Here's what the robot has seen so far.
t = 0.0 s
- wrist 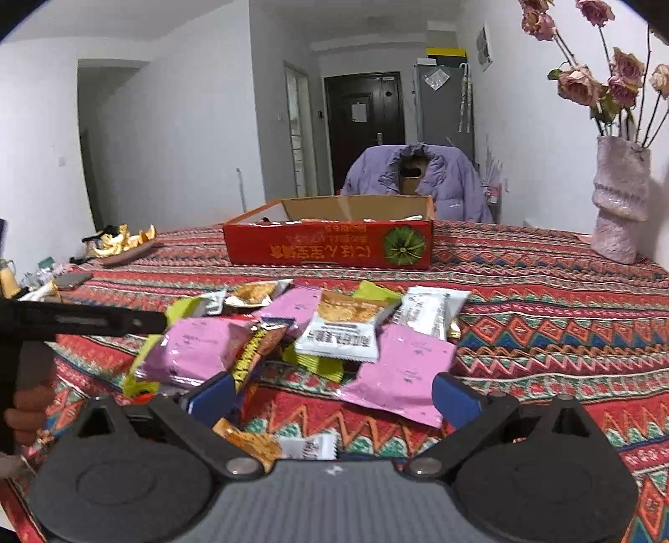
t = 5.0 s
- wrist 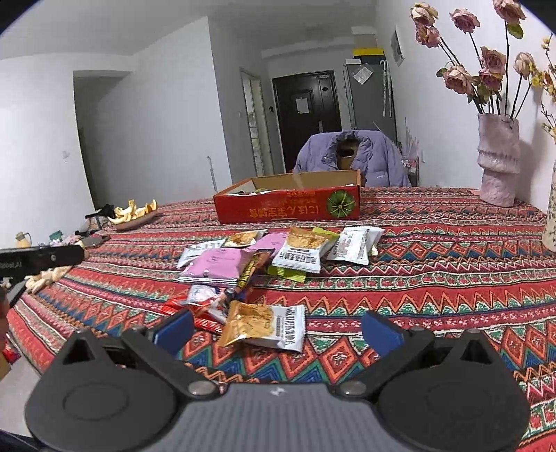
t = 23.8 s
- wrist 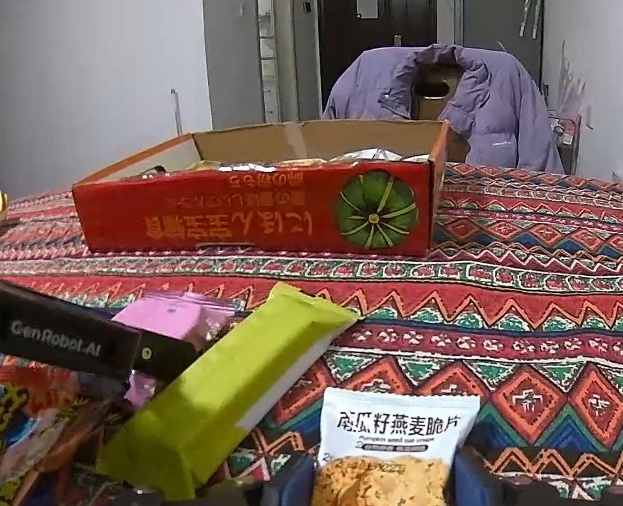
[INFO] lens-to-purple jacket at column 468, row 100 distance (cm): 105.2
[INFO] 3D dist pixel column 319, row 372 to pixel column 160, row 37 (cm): 302.0
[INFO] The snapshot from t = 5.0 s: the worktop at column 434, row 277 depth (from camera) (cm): 28.1
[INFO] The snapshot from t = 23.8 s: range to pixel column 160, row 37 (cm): 264.3
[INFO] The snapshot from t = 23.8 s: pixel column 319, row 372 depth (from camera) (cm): 21.8
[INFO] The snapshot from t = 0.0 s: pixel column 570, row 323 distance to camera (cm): 26.9
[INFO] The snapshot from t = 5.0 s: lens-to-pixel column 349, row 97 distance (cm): 262.1
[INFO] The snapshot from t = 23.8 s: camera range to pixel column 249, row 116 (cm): 335.3
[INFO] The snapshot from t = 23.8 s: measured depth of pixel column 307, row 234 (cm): 34.4
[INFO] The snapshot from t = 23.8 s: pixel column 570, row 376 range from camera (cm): 18.9
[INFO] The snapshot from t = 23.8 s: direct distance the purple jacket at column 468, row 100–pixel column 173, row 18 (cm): 228.4
